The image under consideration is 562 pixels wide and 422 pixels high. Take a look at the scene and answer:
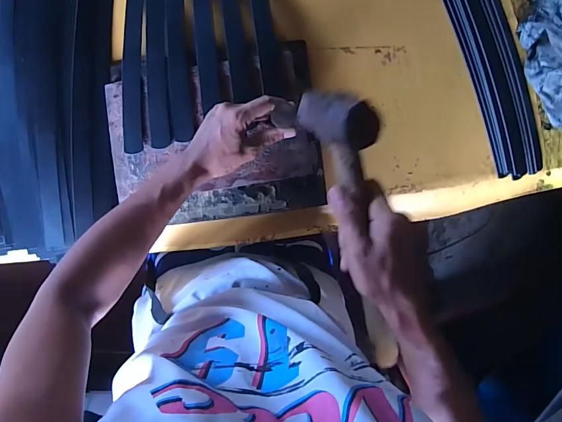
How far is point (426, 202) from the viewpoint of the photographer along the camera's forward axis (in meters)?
0.624

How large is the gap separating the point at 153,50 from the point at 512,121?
1.950 ft

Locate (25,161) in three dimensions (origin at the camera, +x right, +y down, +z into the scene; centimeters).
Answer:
(-37.3, -6.5, 50.7)

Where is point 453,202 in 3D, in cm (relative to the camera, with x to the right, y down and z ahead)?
(28.7, -0.9, 63.4)

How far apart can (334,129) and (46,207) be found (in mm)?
426

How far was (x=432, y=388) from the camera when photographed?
378mm

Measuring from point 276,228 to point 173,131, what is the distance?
212 mm

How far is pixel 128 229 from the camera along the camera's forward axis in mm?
404

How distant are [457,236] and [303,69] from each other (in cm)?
115.0

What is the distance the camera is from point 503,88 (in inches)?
23.54

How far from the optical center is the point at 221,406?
0.265m

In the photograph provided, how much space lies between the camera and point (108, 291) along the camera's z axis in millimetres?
396

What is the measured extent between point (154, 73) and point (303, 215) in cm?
30.3

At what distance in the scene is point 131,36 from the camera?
534 millimetres

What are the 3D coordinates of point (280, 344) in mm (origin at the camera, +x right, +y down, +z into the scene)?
(0, 126, 369)

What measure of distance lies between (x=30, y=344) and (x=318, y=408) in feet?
0.773

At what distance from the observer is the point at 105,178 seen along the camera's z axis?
21.34 inches

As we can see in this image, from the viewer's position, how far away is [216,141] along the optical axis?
47.4 centimetres
